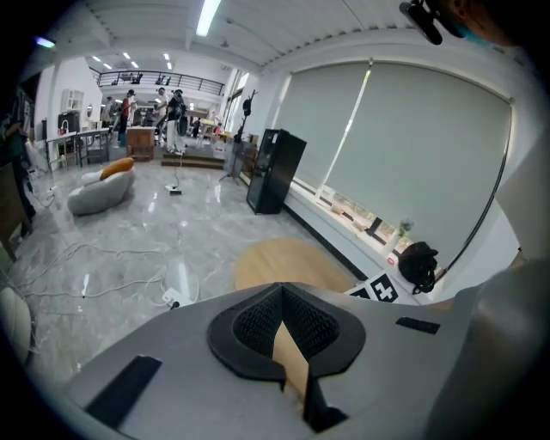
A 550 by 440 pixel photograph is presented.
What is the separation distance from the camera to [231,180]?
95.23 inches

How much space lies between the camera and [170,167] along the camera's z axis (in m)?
2.107

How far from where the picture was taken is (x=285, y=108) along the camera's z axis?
2.086 meters

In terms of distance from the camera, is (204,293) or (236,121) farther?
(236,121)

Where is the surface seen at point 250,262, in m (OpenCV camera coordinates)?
(-0.110, 0.165, 0.481)

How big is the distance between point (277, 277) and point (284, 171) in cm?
128.9

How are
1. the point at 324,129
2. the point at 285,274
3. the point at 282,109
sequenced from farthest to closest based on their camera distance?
the point at 282,109 → the point at 324,129 → the point at 285,274

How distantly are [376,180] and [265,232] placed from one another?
1330 mm

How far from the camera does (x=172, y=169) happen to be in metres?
2.033

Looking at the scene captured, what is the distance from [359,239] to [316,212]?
0.593m

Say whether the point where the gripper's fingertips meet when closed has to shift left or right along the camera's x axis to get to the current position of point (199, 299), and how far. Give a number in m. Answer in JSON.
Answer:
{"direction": "left", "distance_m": 0.478}

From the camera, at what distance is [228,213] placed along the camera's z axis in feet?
4.861

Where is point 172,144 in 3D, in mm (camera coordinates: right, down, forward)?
(-2409, -1691, 2218)

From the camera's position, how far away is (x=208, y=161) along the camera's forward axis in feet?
8.955

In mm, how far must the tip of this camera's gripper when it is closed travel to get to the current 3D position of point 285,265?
437

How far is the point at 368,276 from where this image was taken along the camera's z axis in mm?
1114

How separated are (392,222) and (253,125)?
10.684 ft

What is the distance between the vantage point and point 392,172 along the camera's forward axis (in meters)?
1.031

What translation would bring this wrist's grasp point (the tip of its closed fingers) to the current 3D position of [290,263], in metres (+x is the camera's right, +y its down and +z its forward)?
(0.042, 0.134, 0.431)

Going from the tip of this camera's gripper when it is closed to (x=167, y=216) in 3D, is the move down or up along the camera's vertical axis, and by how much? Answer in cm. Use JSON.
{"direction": "up", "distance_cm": 8.8}

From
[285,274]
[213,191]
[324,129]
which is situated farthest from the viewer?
[213,191]

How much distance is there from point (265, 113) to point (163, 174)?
2301 mm

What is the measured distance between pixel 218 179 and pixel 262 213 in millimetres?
1298

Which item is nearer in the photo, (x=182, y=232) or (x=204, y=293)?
(x=204, y=293)

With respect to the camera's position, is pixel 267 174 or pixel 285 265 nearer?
pixel 285 265

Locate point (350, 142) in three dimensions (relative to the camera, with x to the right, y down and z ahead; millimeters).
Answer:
(855, -935, 1328)

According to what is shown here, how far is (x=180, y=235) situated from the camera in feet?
3.170
